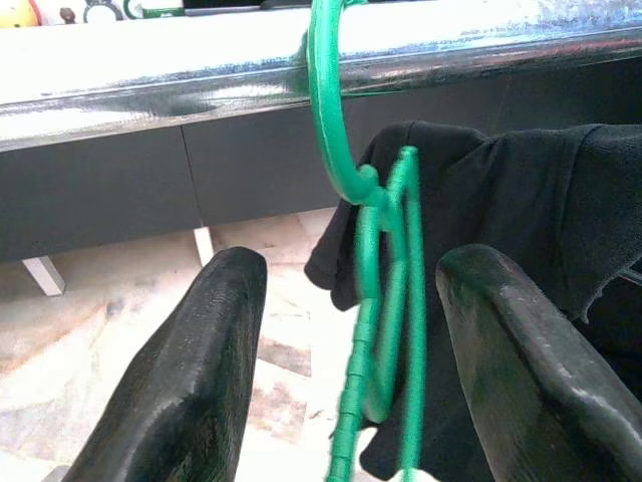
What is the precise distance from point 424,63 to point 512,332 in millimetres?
80

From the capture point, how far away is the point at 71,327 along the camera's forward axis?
0.950 m

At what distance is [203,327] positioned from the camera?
6.4cm

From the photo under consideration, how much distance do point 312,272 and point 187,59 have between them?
35.1 centimetres

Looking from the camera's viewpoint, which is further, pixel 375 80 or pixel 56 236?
pixel 56 236

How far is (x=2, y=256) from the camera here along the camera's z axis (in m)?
0.820

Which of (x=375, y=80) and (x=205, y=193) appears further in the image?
(x=205, y=193)

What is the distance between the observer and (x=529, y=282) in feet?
0.251

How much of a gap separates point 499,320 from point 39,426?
1.007 meters

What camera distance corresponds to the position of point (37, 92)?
9.1 cm

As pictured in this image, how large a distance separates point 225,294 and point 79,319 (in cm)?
107.2

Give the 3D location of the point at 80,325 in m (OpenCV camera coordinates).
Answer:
(-0.572, 0.202, 0.955)

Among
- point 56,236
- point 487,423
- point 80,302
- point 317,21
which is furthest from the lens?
point 80,302

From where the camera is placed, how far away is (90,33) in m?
0.094

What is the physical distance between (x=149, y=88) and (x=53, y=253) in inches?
36.00

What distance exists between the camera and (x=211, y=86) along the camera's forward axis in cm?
10.1

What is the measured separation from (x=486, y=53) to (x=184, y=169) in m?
0.770

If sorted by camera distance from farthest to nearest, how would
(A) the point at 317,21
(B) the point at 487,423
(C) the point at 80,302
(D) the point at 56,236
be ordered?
(C) the point at 80,302, (D) the point at 56,236, (A) the point at 317,21, (B) the point at 487,423

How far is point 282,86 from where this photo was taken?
10.3cm

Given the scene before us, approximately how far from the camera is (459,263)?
88mm

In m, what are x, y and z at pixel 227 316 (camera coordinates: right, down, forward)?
(-0.016, 0.013, 0.067)

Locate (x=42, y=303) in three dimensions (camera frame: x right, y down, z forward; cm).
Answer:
(-68.9, 15.6, 99.4)

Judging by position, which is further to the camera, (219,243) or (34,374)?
(219,243)
